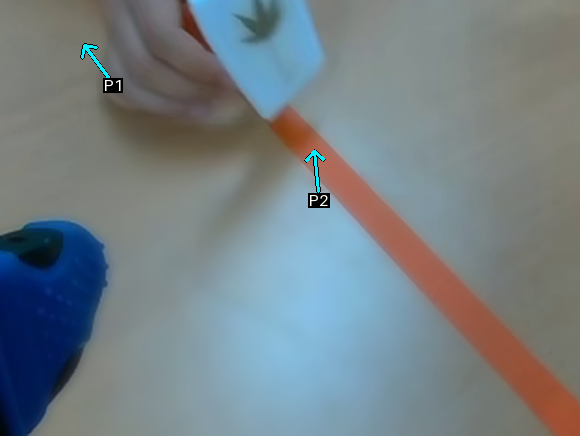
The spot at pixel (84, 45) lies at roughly 0.455 m from the camera.
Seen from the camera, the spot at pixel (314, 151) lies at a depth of 0.402 m.
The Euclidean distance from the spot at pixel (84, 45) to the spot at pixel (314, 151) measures 0.165 m.
